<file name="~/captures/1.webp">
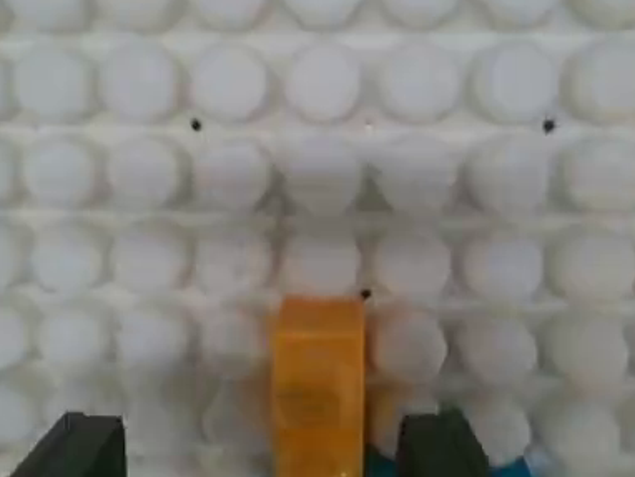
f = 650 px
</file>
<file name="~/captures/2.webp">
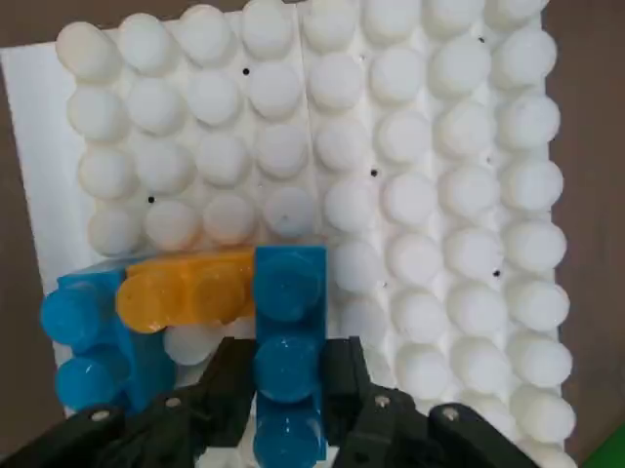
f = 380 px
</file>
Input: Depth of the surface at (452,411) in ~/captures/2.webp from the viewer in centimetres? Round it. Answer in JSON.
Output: {"value_cm": 10}
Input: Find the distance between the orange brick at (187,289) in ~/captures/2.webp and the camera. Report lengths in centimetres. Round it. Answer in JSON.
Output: {"value_cm": 17}
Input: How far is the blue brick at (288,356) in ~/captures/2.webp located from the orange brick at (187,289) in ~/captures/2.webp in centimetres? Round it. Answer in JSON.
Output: {"value_cm": 6}
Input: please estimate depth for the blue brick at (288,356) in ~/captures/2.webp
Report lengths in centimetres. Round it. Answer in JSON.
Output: {"value_cm": 13}
